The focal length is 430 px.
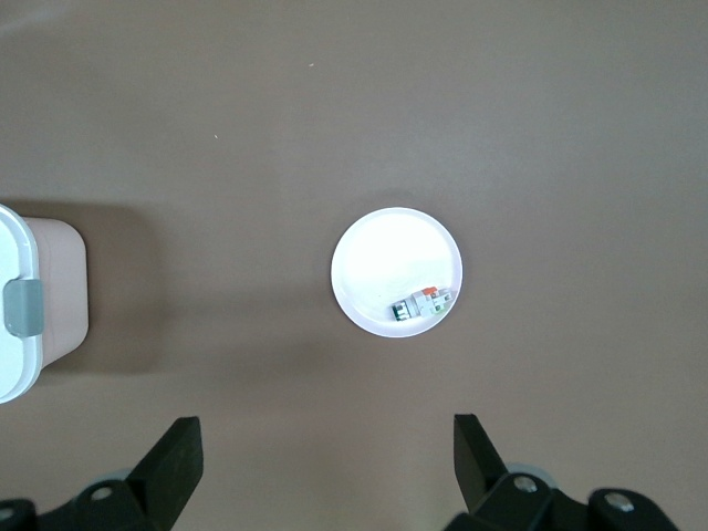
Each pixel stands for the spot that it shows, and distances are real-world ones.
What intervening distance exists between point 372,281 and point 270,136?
252 millimetres

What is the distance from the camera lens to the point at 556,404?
638 millimetres

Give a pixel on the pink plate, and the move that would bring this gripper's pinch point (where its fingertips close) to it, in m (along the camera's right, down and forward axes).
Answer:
[376,253], offset (0.039, -0.079, 0.451)

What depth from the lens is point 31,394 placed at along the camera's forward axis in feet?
2.144

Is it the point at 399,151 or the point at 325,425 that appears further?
the point at 325,425

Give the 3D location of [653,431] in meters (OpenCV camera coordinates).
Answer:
(0.447, 0.248, 0.639)

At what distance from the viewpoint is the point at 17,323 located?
0.478 metres

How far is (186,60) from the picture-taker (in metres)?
0.596

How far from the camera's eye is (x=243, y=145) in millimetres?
607

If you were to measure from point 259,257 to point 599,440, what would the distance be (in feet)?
1.901

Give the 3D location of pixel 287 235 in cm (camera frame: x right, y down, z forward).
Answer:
(-10.0, -4.6, 61.9)

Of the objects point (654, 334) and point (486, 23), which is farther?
point (654, 334)

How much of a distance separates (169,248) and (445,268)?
1.318ft

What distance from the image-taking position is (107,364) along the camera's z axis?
64.6 centimetres

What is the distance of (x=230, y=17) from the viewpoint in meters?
0.588

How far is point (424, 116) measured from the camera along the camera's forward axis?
0.597m

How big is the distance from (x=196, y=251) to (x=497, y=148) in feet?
1.495
